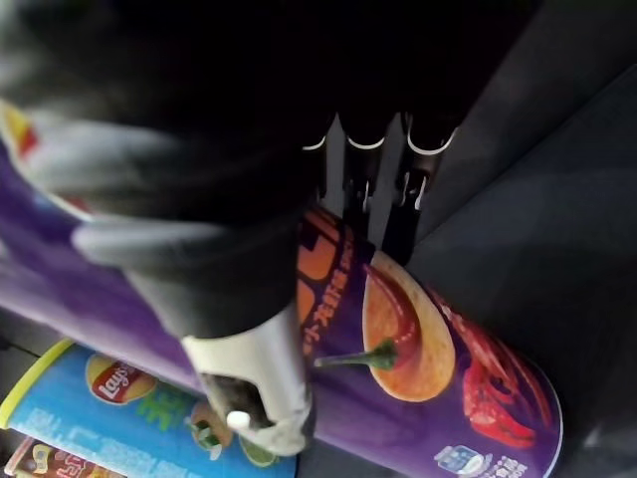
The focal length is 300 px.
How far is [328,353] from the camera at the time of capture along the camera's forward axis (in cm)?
8.2

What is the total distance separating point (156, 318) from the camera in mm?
74

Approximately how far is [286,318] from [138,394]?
19.5 centimetres

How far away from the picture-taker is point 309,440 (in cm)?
7.9

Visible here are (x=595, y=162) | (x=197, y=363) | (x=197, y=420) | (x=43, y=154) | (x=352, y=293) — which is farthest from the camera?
(x=197, y=420)

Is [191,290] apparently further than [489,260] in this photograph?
No

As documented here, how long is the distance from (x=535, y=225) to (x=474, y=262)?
41 millimetres

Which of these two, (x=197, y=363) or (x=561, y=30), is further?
(x=561, y=30)

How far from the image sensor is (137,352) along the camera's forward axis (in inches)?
3.05

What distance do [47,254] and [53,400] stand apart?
0.568 ft

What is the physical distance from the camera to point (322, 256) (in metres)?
0.09

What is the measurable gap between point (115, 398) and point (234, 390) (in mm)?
181

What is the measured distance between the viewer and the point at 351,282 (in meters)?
0.09

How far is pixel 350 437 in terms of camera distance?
3.58 inches

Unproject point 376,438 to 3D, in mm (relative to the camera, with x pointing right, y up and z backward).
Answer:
(20, -57, -91)

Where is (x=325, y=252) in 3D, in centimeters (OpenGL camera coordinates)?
(0.4, 0.0, -8.6)

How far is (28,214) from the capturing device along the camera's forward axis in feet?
0.20

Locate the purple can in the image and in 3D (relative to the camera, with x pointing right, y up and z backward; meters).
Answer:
(438, 350), at (0.041, -0.032, -0.096)
